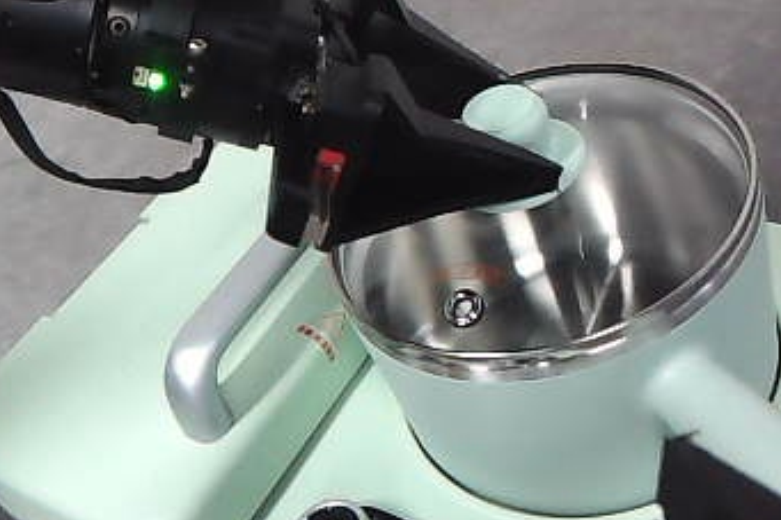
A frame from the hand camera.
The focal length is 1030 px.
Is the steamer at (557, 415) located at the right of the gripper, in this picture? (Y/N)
Y
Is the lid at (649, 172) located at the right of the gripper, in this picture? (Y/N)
Y
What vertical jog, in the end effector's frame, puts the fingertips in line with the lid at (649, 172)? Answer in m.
0.049 m down
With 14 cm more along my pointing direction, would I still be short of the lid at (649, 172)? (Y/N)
Y
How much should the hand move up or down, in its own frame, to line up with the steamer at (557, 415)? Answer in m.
0.109 m down
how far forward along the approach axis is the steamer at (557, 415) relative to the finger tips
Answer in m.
around 0.191 m
